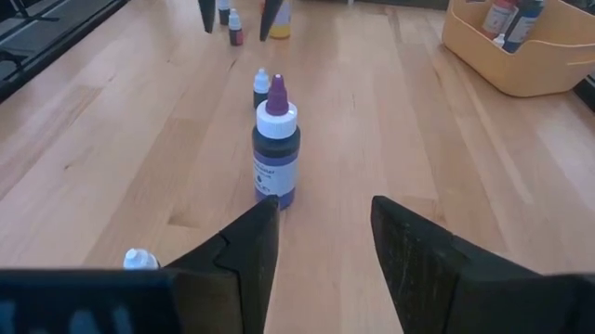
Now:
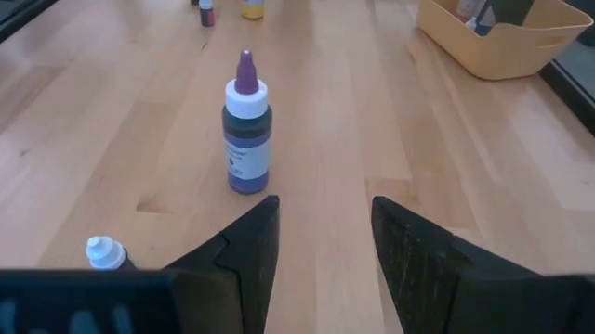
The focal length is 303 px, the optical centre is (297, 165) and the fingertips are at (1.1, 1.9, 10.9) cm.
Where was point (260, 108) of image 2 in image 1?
[289, 128]
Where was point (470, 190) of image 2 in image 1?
[499, 209]
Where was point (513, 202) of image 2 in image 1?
[546, 222]
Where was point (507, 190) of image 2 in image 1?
[538, 209]
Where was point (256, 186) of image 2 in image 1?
[282, 203]
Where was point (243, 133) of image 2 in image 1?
[272, 152]
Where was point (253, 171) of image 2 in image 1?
[280, 188]
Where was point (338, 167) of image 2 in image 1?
[363, 185]
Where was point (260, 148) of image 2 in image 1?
[288, 167]
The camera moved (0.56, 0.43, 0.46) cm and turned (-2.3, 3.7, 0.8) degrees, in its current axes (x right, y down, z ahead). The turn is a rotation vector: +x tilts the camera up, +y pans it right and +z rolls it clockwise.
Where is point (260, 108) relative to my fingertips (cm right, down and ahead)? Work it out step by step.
In image 1: (289, 128)
Lens distortion: small
Corrected for the turn = (289, 128) rotated by (2.3, -3.7, -0.8) degrees = (269, 116)
Shift in x = 269 - 260 = 9 px, too small to triangulate
Depth ≈ 19.2 cm
Right of the camera = (x - centre x) * depth / focal length = (260 - 297) * 19.2 / 303 = -2.3 cm
Down from the camera = (y - centre y) * depth / focal length = (108 - 165) * 19.2 / 303 = -3.6 cm
Offset = (right, down, depth) - fingertips = (-2.3, -3.6, 19.2) - (1.1, 1.9, 10.9) = (-3.4, -5.5, 8.3) cm
Would closing now pinch that exact spot? no
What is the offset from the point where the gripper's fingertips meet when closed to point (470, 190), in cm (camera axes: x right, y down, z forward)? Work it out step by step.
In image 1: (499, 209)
Lens distortion: small
Corrected for the turn = (499, 209) rotated by (2.3, -3.7, -0.8) degrees = (471, 193)
Shift in y = 193 - 190 = 3 px, too small to triangulate
Depth ≈ 27.3 cm
Right of the camera ≈ 15.8 cm
Down from the camera ≈ 2.3 cm
Offset = (right, down, depth) - fingertips = (15.8, 2.3, 27.3) - (1.1, 1.9, 10.9) = (14.7, 0.4, 16.4) cm
Would closing now pinch that exact spot? no
